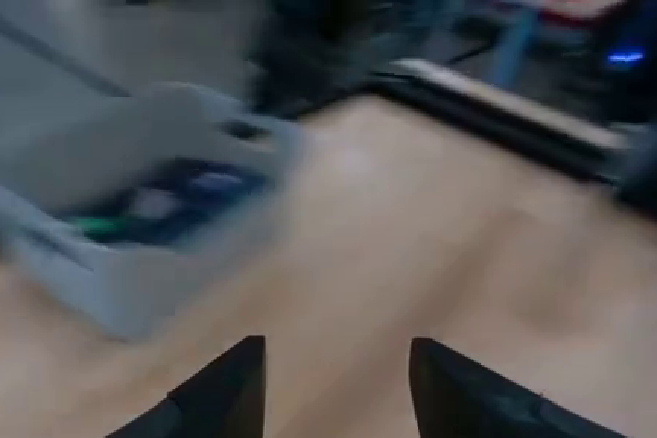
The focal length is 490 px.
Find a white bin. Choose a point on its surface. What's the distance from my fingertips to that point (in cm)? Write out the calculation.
Where the fingertips would meet: at (346, 366), depth ≈ 11.0 cm
White bin: at (125, 283), depth ≈ 29.3 cm
Ahead = object depth - fingertip depth = 29.3 - 11.0 = 18.3 cm
Right of the fingertips ≈ -11.4 cm
Down from the fingertips ≈ -1.7 cm
Distance = sqrt(ahead^2 + right^2 + down^2) = sqrt(18.3^2 + (-11.4)^2 + (-1.7)^2) = 21.6 cm
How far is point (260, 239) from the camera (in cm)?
40.2
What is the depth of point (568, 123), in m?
0.643
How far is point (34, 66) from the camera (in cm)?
270.0
